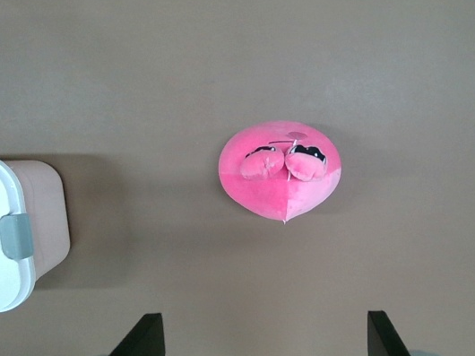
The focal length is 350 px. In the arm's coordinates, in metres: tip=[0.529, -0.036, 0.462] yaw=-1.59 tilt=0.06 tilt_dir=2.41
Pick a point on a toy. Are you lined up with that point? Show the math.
Toy: at (280, 166)
Going straight down, the gripper lands at: (288, 198)
Error right in the image: about -0.009 m
Error up in the image: about 0.047 m
Image right, in the arm's axes = (cos(yaw), sin(yaw)) = (cos(-1.59), sin(-1.59)) = (-0.019, -1.000)
Image up, in the arm's axes = (-sin(yaw), cos(yaw)) = (1.000, -0.019)
Move = error right * image right + error up * image up = -0.009 * (-0.019, -1.000) + 0.047 * (1.000, -0.019) = (0.047, 0.008) m
Goal = tip + move = (0.529, -0.036) + (0.047, 0.008) = (0.576, -0.028) m
Length of the move = sqrt(0.047^2 + 0.008^2) = 0.048 m
Lined up (within 0.02 m)? 0.048 >= 0.02, so no
